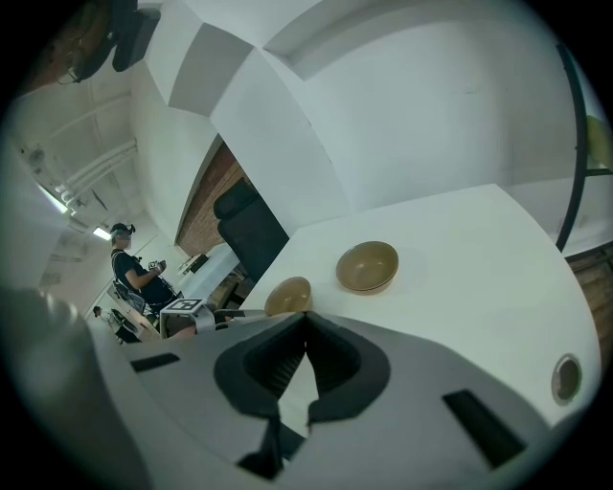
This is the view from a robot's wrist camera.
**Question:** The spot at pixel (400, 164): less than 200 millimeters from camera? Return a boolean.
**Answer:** false

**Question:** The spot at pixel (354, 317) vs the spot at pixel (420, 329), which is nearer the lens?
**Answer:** The closer one is the spot at pixel (420, 329).

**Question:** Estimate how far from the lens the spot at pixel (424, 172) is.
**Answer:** It's roughly 342 millimeters from the lens.

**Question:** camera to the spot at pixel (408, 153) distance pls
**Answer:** I'd say 331 millimeters.

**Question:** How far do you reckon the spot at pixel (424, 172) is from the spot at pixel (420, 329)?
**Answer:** The distance is about 429 millimeters.

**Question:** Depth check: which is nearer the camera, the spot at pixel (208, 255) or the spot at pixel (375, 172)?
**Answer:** The nearer one is the spot at pixel (375, 172).

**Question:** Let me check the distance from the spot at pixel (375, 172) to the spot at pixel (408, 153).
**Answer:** Close to 115 millimeters.

